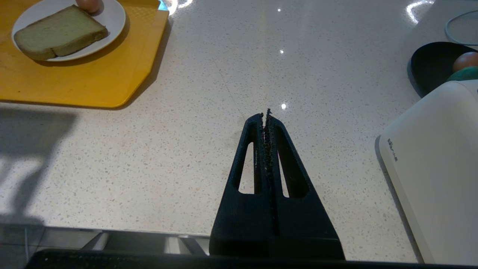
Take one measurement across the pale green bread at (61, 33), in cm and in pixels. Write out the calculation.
True span ≈ 13.4 cm
Opposite edges: (22, 51), (93, 19)
Apparent span = √((93 − 22)² + (51 − 19)²) = 78 px
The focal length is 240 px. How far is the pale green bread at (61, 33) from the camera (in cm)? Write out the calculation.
Depth = focal length × true span / apparent span = 240 × 13.4 / 78 = 41.2 cm
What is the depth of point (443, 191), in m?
0.272
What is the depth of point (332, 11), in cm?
56.6
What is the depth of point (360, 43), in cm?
51.4
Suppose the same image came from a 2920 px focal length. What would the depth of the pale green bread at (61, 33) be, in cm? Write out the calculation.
Depth = focal length × true span / apparent span = 2920 × 13.4 / 78 = 501.6 cm
